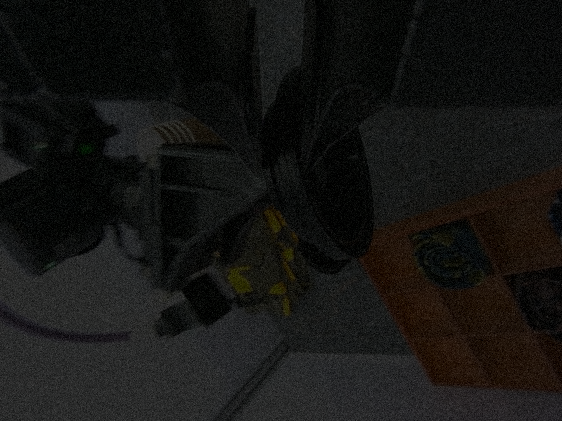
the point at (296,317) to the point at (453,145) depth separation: 34.2 cm
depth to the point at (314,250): 57.8 cm
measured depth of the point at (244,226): 27.2 cm
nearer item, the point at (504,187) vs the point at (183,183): The point at (183,183)
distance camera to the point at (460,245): 41.3 cm
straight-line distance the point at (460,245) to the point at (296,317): 44.2 cm
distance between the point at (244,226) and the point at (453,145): 30.4 cm
